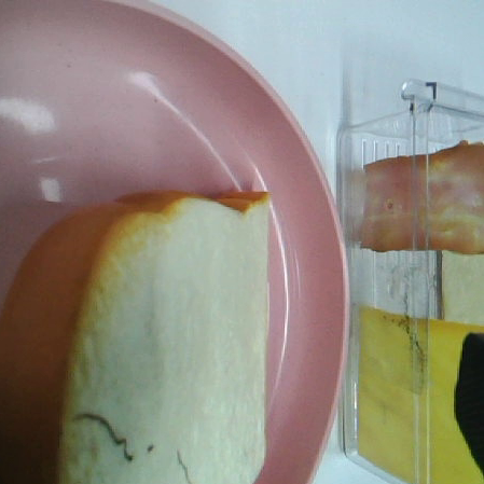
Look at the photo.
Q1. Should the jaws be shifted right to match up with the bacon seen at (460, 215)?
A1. Yes.

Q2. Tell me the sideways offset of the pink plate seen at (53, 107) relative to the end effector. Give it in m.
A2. Left 0.059 m.

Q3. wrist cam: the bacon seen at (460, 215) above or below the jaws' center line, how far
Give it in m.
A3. Up 0.003 m.

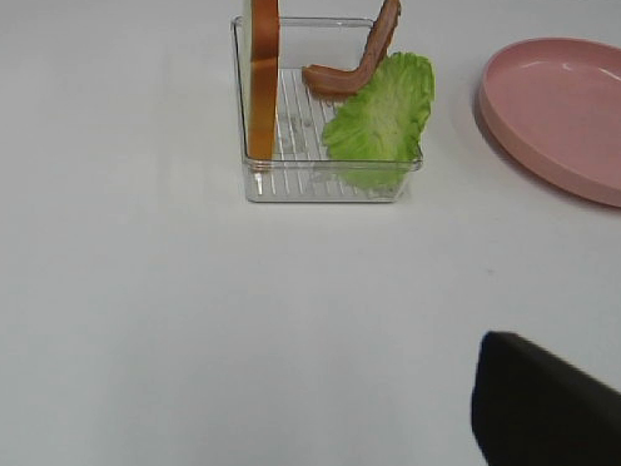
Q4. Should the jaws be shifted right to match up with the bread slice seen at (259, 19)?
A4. Yes.

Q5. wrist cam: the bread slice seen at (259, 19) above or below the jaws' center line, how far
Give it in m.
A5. Up 0.048 m.

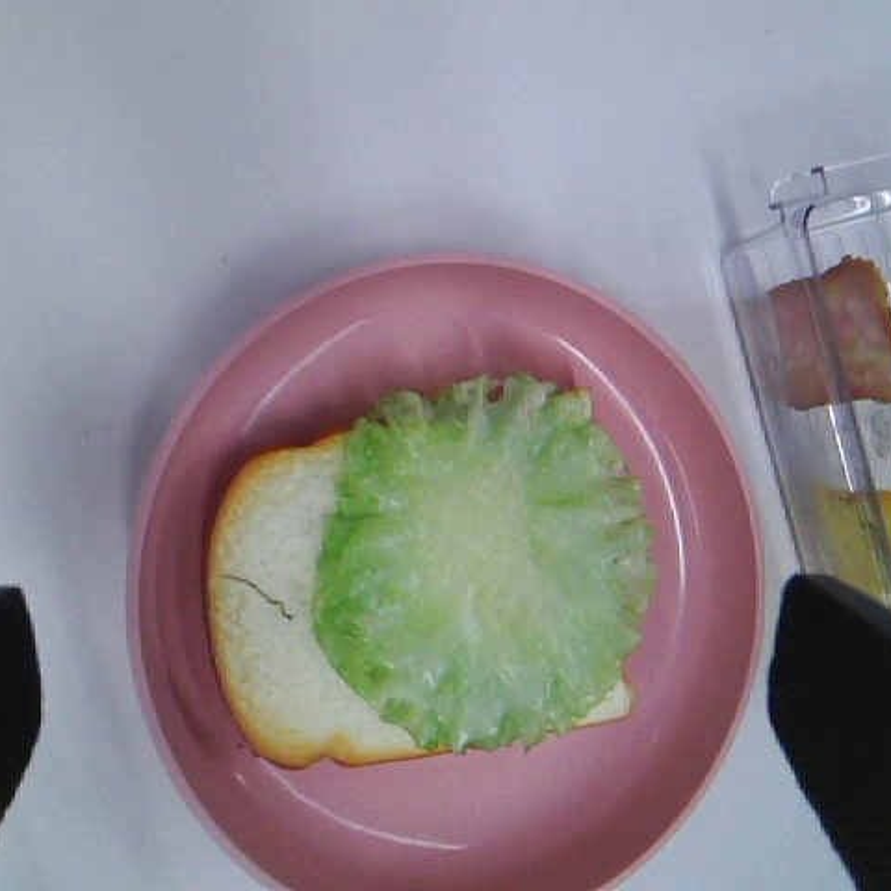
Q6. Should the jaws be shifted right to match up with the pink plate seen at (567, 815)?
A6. Yes.

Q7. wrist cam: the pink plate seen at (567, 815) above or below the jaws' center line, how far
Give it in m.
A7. Down 0.166 m.

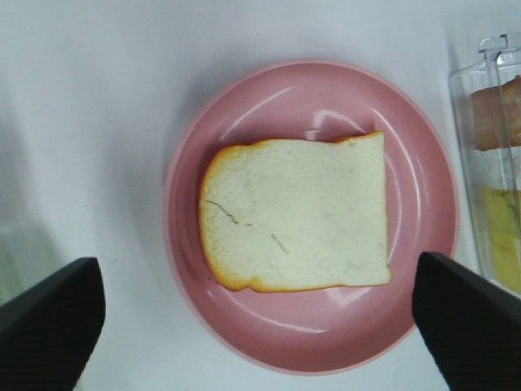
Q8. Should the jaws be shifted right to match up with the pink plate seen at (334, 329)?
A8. Yes.

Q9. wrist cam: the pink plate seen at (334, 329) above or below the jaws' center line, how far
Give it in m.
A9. Down 0.133 m.

